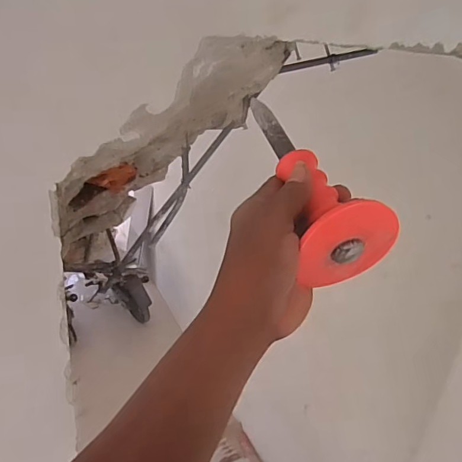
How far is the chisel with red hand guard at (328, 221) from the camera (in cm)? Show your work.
Edge pixels: (257, 99), (310, 287)
True span ≈ 14.9 cm
Apparent span = √((310 - 257)² + (287 - 99)²) = 195 px
Focal length ≈ 450 px
Distance from the camera = focal length × true span / apparent span = 450 × 14.9 / 195 = 34.4 cm
